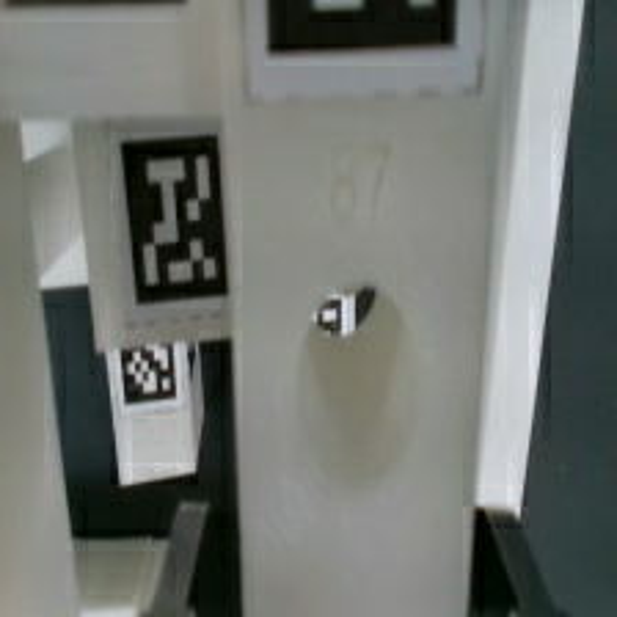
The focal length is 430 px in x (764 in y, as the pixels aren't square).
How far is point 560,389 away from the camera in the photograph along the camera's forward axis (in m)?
0.222

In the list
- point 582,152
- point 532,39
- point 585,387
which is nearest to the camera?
point 532,39

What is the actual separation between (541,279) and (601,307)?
0.061 m

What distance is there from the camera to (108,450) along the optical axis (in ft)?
0.689

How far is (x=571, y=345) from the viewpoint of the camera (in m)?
0.218

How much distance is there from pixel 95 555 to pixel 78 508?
0.64 inches

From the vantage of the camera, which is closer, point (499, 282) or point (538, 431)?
point (499, 282)

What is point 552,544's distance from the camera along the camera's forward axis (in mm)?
239

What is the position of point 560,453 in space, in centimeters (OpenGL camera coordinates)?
(12.9, -4.4, -22.8)

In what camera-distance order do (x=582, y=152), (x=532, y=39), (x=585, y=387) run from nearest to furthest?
(x=532, y=39) < (x=582, y=152) < (x=585, y=387)

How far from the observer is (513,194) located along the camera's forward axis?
6.79 inches

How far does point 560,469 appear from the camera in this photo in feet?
0.756

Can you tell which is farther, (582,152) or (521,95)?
(582,152)

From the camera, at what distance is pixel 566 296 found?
0.697 feet

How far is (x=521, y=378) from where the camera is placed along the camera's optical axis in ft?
0.608

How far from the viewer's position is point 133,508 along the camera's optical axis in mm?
216

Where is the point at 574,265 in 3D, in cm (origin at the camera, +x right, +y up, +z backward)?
(12.6, 1.0, -21.0)

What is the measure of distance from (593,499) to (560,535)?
20mm

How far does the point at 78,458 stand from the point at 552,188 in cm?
22.1

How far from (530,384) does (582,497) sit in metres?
0.082

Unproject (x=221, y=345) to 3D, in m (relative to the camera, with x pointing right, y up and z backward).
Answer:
(-0.043, -0.011, -0.204)

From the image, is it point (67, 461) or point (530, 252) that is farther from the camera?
point (67, 461)
